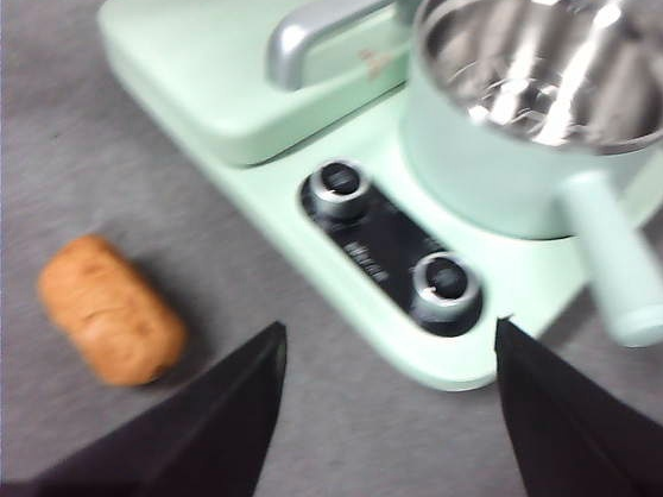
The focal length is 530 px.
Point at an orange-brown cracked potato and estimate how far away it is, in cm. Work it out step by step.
Position in the image: (111, 309)
Endpoints: (56, 254), (163, 374)
Span in pixels = √((163 − 56)² + (374 − 254)²) = 161 px
Physical span ≈ 9.1 cm
Distance = focal length × physical span ÷ span in pixels = 530 × 9.1 ÷ 161 = 30.0 cm
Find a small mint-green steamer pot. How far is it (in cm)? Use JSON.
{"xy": [541, 105], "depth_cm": 36.2}
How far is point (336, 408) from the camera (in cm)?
31.4
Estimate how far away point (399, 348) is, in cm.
28.1
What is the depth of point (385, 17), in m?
0.371
